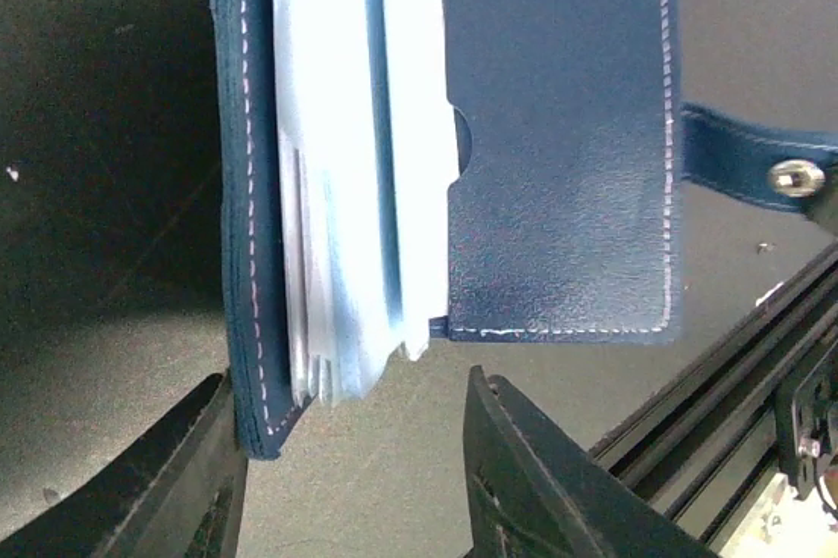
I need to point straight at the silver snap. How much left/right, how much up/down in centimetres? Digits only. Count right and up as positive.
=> 10.0, 1.7
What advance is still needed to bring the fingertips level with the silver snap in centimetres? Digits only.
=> 5.3
